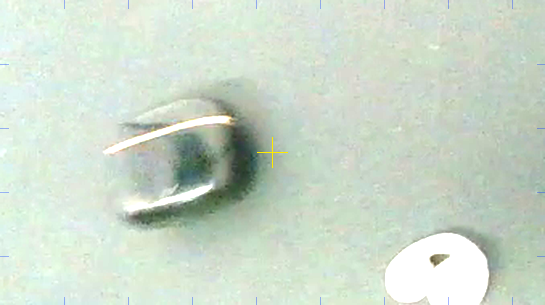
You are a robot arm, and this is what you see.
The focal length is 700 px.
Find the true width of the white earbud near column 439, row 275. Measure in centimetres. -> The estimated width of the white earbud near column 439, row 275 is 2.9 centimetres.
